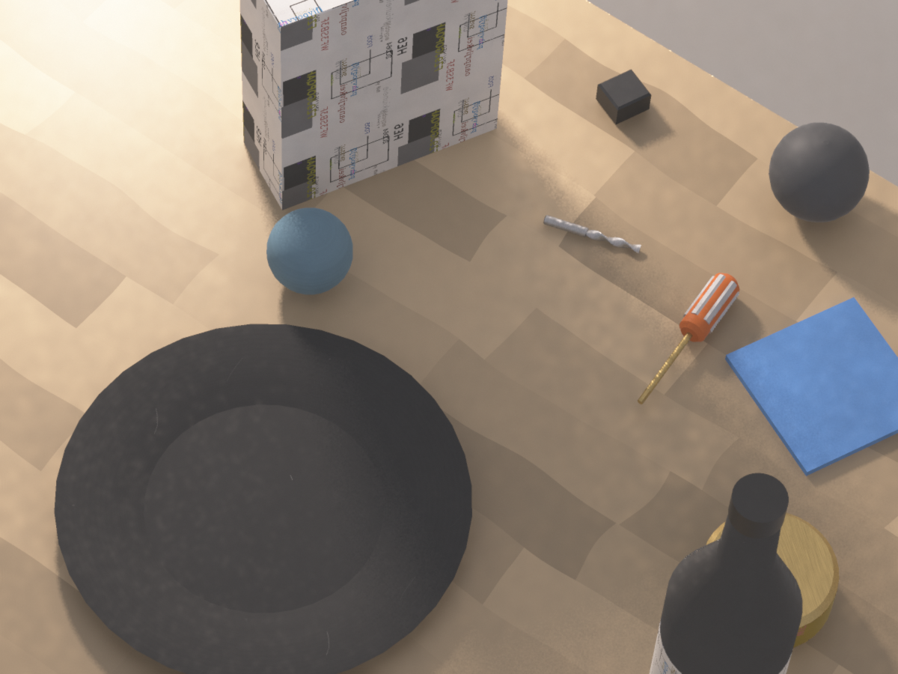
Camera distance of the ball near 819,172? roughly 2.03 m
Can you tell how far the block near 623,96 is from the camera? roughly 2.11 m
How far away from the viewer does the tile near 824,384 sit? roughly 2.01 m
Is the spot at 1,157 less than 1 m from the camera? nope
